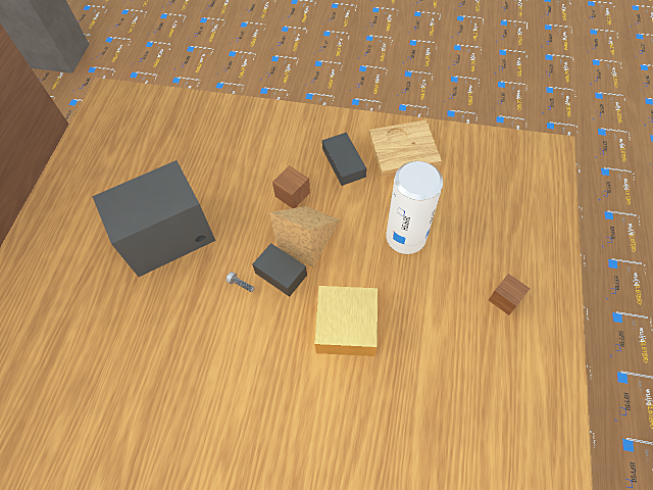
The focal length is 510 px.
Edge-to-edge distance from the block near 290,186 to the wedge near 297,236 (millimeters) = 10
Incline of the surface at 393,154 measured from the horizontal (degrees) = 0
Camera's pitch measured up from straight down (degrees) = 29
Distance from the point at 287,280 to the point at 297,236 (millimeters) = 58
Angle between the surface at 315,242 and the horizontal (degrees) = 90
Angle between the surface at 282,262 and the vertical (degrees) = 90
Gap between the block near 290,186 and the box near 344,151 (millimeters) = 45
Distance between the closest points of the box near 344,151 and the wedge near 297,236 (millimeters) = 51
